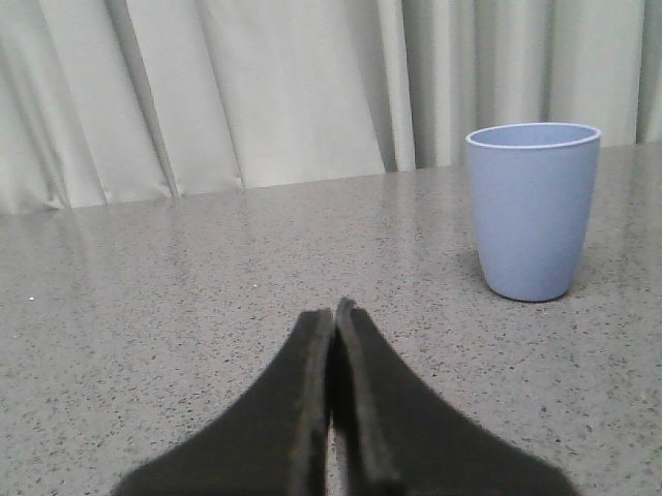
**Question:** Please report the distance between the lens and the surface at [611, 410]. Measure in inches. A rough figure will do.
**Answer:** 9 inches

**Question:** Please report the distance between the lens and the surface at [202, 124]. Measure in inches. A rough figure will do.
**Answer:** 25 inches

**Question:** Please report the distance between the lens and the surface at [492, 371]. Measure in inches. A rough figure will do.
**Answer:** 11 inches

